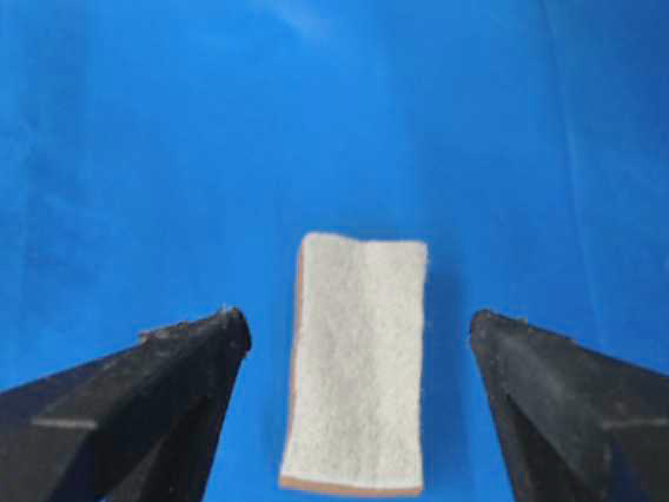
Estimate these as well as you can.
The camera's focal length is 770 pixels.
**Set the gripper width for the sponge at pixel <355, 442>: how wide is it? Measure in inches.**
Roughly 2.1 inches.

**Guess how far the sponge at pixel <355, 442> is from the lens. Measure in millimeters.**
Roughly 306 millimeters.

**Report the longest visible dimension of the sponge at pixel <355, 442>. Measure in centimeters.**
Roughly 11.0 centimeters.

